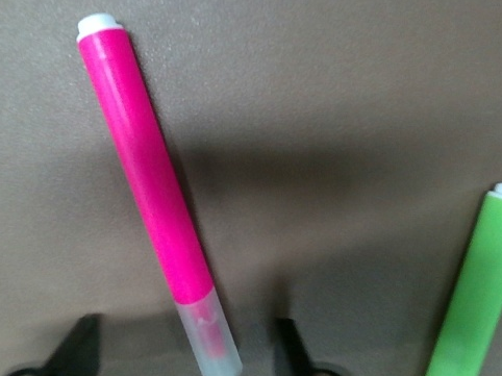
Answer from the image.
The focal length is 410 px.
Operator: Where do I need to move, side to side and up and down, to be pointing at the marker @ <105, 48>?
[A] left 2.0 centimeters; down 10.5 centimeters [B] right 2.0 centimeters; up 10.5 centimeters [C] left 2.0 centimeters; up 10.5 centimeters [D] right 2.0 centimeters; down 10.5 centimeters
Robot: C
